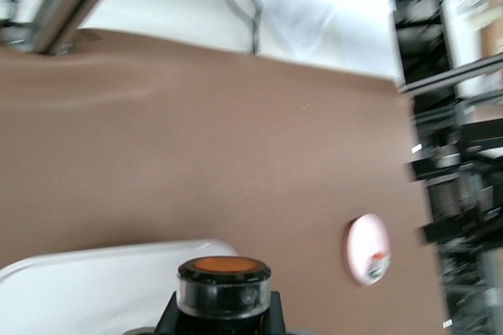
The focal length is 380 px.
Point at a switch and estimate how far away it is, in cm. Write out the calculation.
Pixel: (223, 304)
Opposite edges: (179, 287), (269, 287)
Apparent size = 269 − 179 = 90 px
Real size ≈ 3.2 cm
Depth = focal length × real size / apparent size = 380 × 3.2 / 90 = 13.5 cm
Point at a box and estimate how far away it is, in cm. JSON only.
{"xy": [52, 304], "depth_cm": 36.5}
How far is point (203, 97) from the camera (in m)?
0.710
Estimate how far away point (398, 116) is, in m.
1.236
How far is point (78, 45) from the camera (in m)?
0.556
